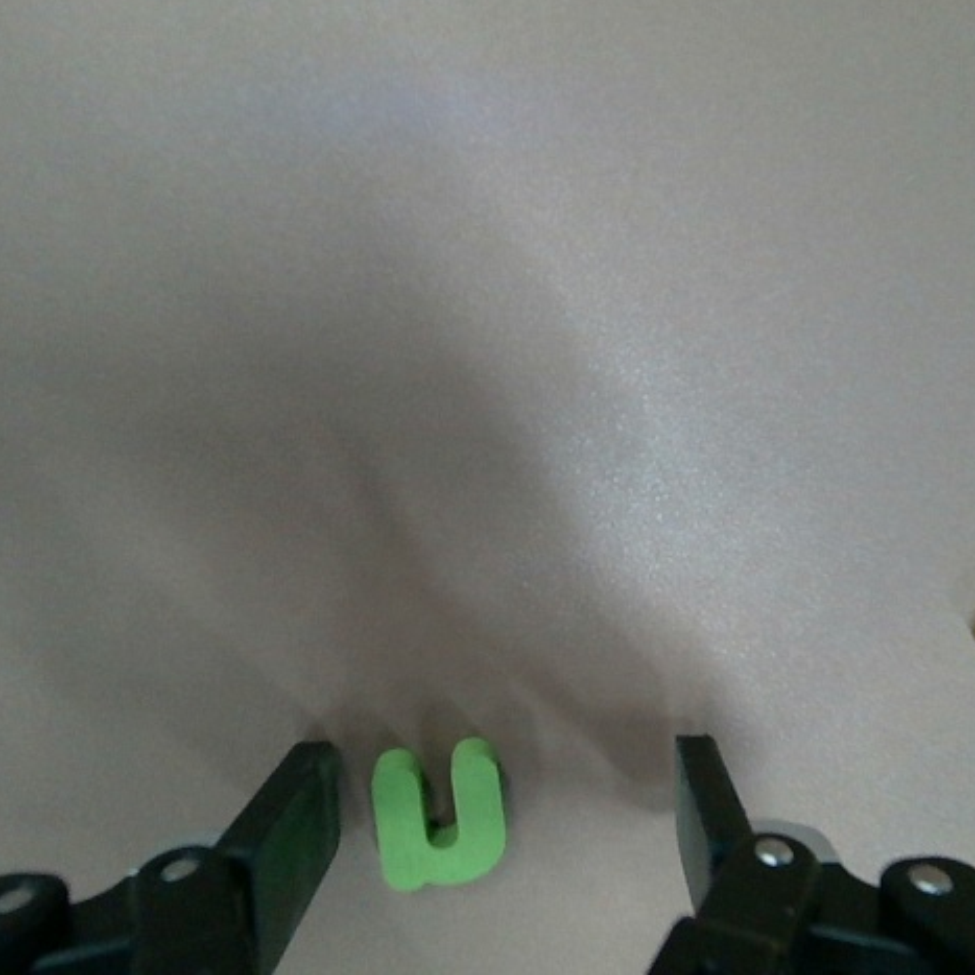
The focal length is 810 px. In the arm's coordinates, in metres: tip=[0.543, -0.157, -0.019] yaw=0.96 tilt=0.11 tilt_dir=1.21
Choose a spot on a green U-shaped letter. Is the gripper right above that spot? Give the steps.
Green U-shaped letter: at (422, 854)
Spot straight below the gripper: (506, 771)
Error right in the picture ≈ -0.016 m
Error up in the picture ≈ -0.007 m
Picture right, in the arm's axes = (cos(yaw), sin(yaw)) = (cos(0.96), sin(0.96)) = (0.574, 0.819)
Picture up, in the arm's axes = (-sin(yaw), cos(yaw)) = (-0.819, 0.574)
Move = error right × picture right + error up × picture up = -0.016 × (0.574, 0.819) + (-0.007) × (-0.819, 0.574) = (-0.003, -0.017) m
Target = tip + move = (0.543, -0.157) + (-0.003, -0.017) = (0.540, -0.174) m
Length of the move = √((-0.003)² + (-0.017)²) = 0.017 m
Lined up (within 0.02 m)? 0.017 < 0.02, so yes
